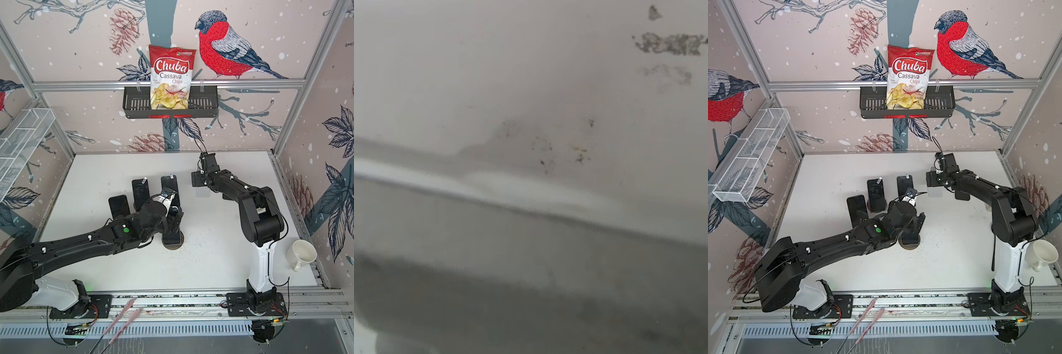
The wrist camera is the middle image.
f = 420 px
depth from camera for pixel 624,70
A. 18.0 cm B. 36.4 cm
A
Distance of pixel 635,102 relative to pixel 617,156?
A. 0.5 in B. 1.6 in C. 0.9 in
C
